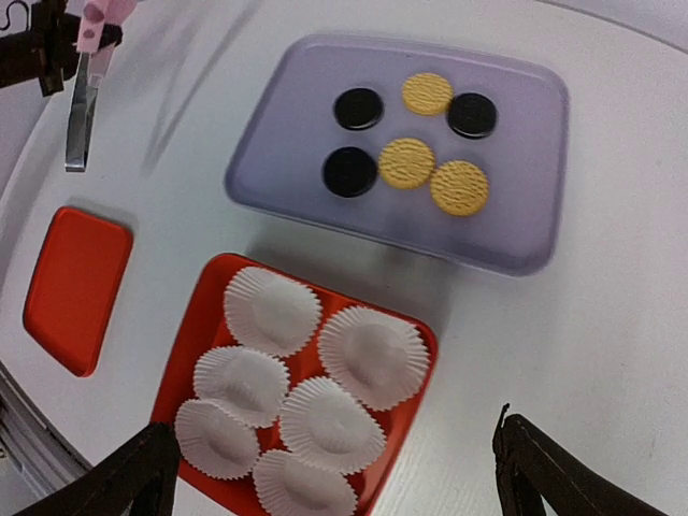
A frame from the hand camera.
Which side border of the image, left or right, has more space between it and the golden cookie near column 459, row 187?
left
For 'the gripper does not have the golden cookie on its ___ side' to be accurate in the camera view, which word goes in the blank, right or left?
left
